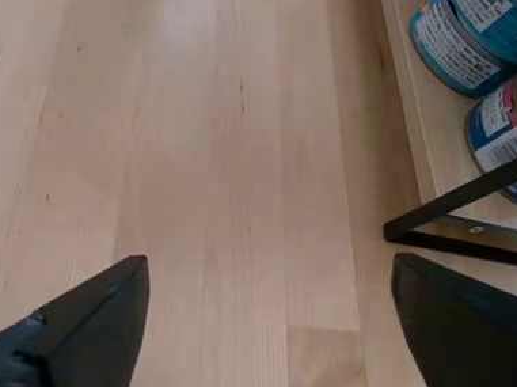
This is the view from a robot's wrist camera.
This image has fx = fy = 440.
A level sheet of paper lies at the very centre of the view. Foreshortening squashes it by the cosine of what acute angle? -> 37°.
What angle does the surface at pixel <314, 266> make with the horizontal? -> 0°.
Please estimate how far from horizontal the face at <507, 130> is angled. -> 88°.
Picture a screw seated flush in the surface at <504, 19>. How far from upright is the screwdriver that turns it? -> 87°.
